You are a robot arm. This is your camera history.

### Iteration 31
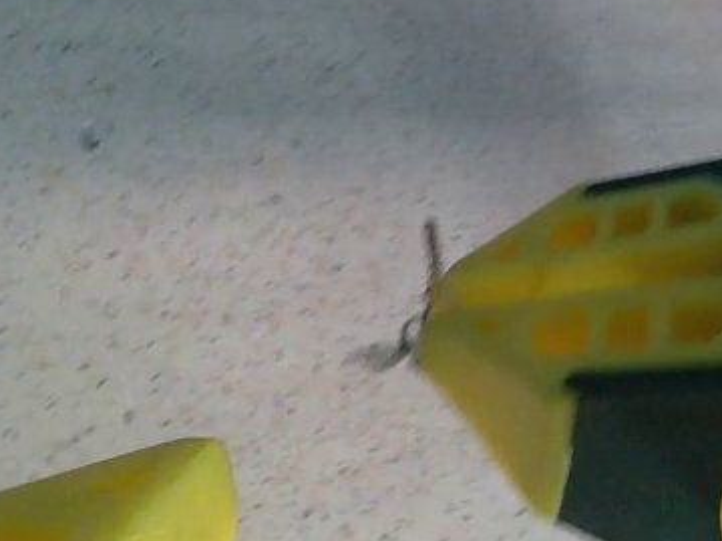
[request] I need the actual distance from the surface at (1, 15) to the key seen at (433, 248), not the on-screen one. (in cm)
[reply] 19.3 cm
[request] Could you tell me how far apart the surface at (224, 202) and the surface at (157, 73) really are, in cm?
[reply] 5.3 cm

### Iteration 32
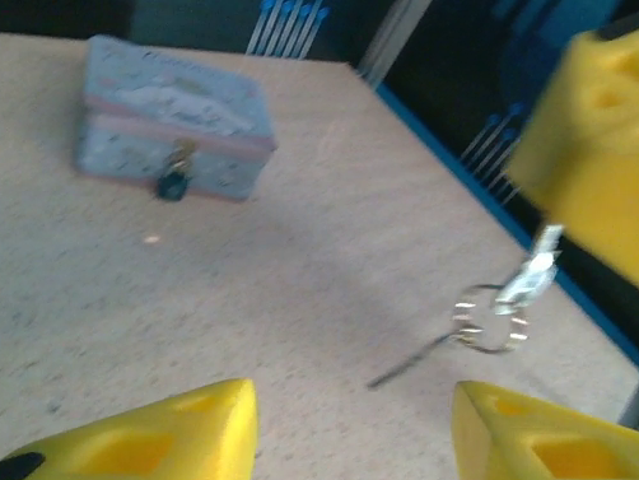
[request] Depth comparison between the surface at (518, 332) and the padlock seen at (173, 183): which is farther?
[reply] the surface at (518, 332)
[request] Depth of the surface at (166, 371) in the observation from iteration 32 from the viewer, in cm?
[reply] 37.3 cm
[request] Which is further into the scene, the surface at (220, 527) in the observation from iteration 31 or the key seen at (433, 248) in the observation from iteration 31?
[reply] the key seen at (433, 248) in the observation from iteration 31
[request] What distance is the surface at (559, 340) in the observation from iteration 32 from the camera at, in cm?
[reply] 62.4 cm
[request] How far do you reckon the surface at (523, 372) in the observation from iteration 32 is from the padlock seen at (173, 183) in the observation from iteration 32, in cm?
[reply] 42.8 cm
